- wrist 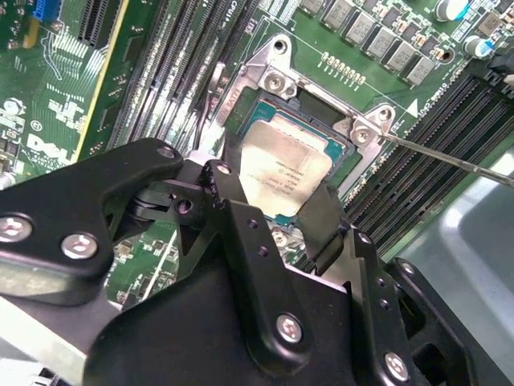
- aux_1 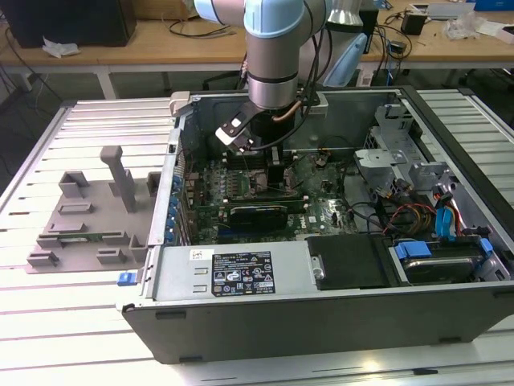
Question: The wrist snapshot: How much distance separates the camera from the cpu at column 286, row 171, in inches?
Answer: About 5.8 inches.

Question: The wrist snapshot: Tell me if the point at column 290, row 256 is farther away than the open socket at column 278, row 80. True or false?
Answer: True.

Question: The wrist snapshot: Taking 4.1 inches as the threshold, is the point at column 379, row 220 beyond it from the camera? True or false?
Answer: True.

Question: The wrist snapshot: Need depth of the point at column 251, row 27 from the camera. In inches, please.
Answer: About 5.1 inches.

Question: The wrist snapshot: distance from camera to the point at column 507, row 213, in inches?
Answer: About 5.7 inches.

